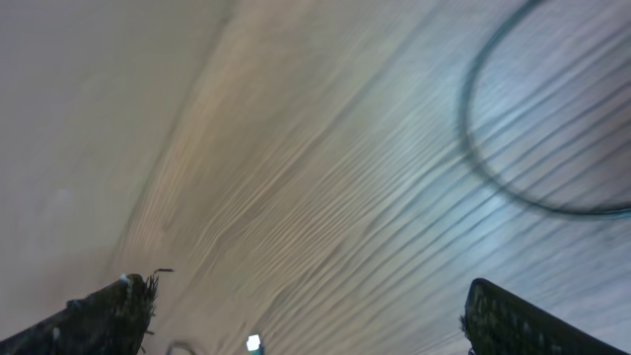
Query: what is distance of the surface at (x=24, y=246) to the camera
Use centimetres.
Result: about 44.0 centimeters
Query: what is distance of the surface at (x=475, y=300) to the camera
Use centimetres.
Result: about 8.9 centimeters
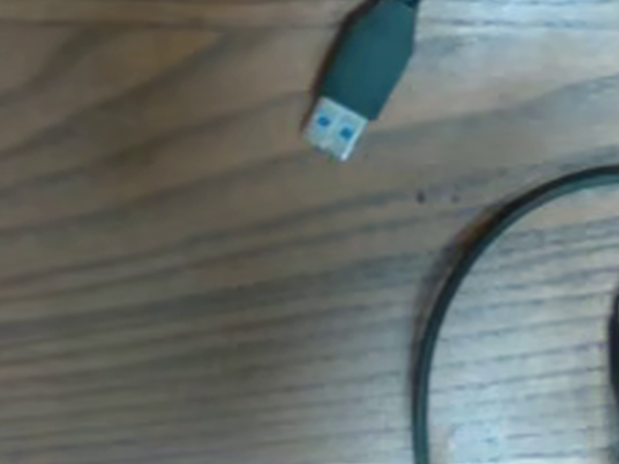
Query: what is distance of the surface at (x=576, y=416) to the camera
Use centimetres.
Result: about 24.0 centimeters
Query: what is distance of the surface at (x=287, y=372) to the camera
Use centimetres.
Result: about 24.3 centimeters
